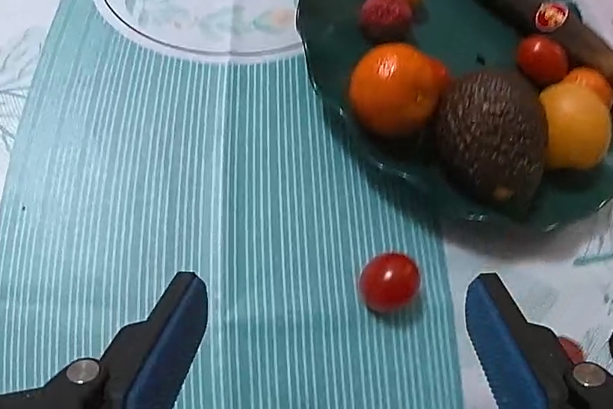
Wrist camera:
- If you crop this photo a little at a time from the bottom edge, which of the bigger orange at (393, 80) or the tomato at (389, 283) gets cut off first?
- the tomato
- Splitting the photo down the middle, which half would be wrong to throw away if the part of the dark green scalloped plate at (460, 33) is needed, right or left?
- right
